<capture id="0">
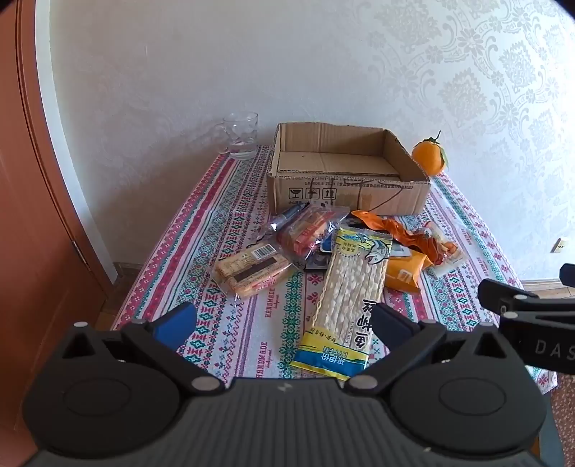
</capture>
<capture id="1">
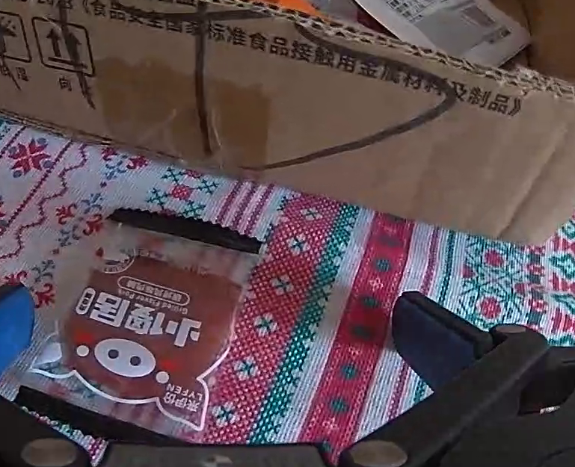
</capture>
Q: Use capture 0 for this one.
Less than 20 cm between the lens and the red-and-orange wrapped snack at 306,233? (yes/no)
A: no
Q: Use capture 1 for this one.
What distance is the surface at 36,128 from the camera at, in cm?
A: 18.8 cm
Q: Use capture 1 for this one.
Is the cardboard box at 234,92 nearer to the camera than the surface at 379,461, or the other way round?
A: the surface at 379,461
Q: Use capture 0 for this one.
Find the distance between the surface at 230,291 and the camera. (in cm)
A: 28.5 cm
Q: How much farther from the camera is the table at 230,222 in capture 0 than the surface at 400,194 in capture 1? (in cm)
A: 24.1 cm
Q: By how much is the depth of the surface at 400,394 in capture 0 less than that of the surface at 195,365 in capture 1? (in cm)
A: 9.0 cm
